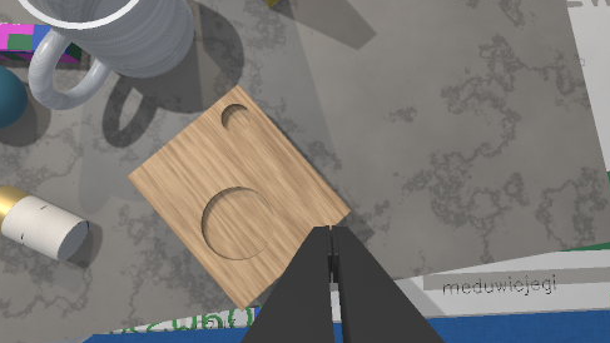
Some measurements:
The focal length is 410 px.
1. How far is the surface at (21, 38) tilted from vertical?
90 degrees.
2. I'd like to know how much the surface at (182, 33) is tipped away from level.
90 degrees.
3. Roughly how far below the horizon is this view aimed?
87 degrees.
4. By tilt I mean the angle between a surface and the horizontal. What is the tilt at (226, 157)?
0 degrees.
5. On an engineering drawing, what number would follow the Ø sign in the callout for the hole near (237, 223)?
4 cm.
